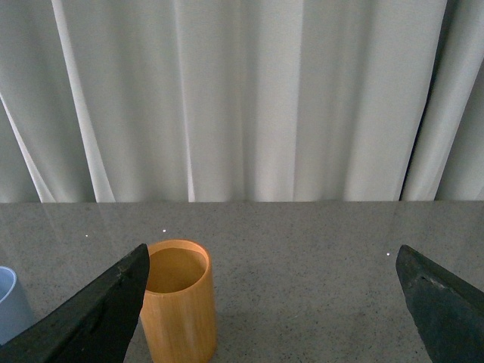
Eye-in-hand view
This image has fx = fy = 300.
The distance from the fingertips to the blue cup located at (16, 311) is 346 mm.
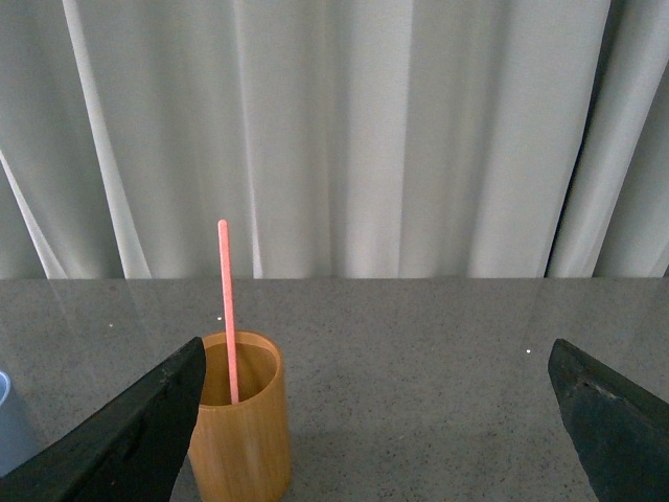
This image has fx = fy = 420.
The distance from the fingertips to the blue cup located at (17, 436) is 364 mm.
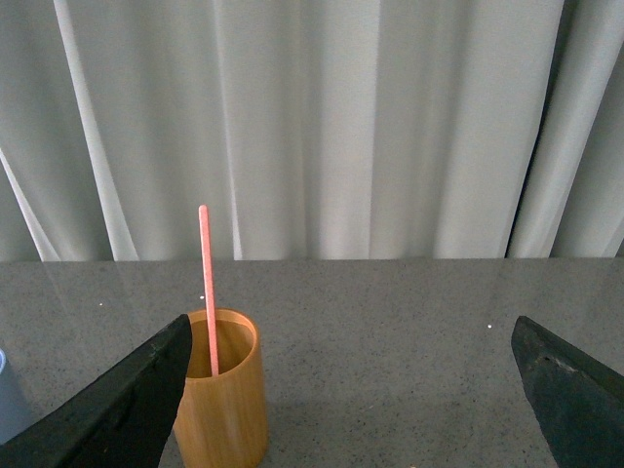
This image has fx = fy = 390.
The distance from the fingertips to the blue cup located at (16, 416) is 379 mm.
